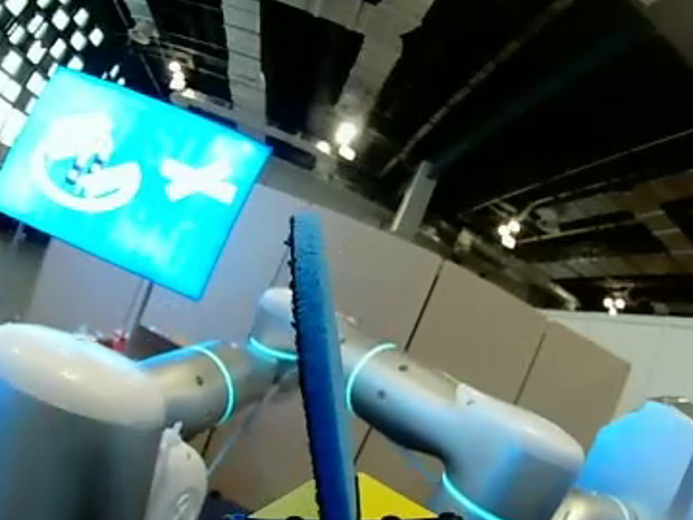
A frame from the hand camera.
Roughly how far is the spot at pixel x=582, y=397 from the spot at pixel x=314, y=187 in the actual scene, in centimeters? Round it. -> ~663 centimeters
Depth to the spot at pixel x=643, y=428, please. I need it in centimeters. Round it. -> ~41 centimeters
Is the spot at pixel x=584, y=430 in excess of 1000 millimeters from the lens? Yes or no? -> yes
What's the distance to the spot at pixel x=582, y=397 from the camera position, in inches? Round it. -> ~88 inches
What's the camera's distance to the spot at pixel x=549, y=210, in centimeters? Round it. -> ~653 centimeters
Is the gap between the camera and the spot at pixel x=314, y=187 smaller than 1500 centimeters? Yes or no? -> yes
